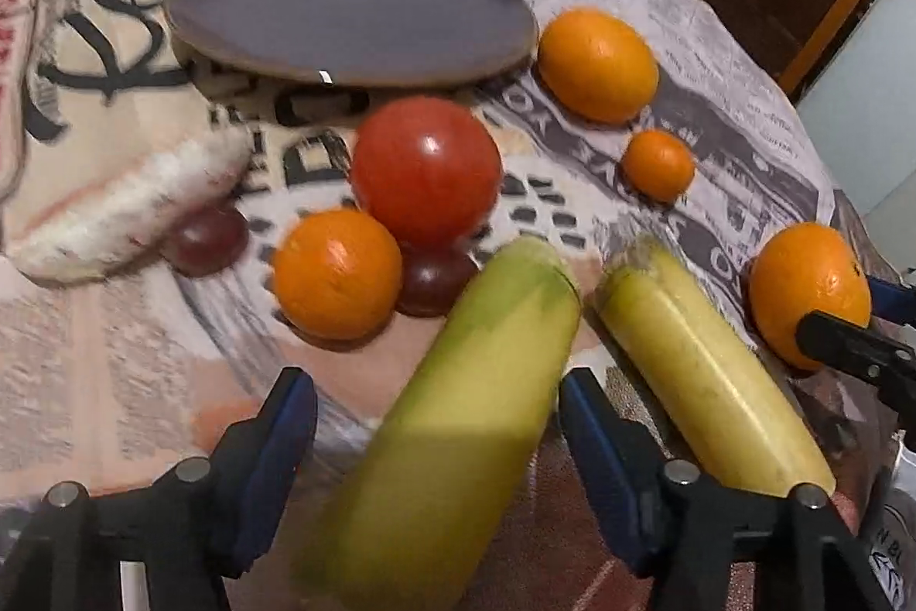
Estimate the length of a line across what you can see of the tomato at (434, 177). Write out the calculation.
Physical size ≈ 4.7 cm
Edge pixels: (369, 118), (483, 221)
Size in pixels = √((483 - 369)² + (221 - 118)²) = 154 px
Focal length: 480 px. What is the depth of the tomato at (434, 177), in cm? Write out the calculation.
Distance = focal length × physical size / size in pixels = 480 × 4.7 / 154 = 14.6 cm
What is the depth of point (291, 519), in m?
0.105
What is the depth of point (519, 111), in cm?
20.7
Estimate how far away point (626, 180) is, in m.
0.206
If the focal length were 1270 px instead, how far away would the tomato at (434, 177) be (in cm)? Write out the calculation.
Distance = focal length × physical size / size in pixels = 1270 × 4.7 / 154 = 38.8 cm
